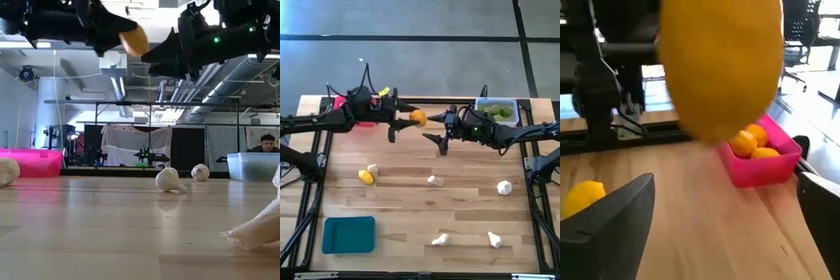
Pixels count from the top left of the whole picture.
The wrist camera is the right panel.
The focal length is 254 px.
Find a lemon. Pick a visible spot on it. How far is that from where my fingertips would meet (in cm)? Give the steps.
Where the fingertips would meet: pixel (732, 183), depth ~ 10.9 cm
Lemon: pixel (721, 66), depth ~ 10.0 cm
Forward = object depth - fingertip depth = 10.0 - 10.9 = -0.9 cm
Right of the fingertips ~ -0.5 cm
Down from the fingertips ~ -4.8 cm
Straight-line distance = sqrt(forward**2 + right**2 + down**2) = sqrt((-0.9)**2 + (-0.5)**2 + (-4.8)**2) = 4.9 cm
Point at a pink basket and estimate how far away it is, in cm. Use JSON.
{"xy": [760, 162], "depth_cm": 41.8}
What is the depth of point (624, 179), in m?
0.466
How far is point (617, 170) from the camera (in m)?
0.486
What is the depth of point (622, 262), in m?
0.073
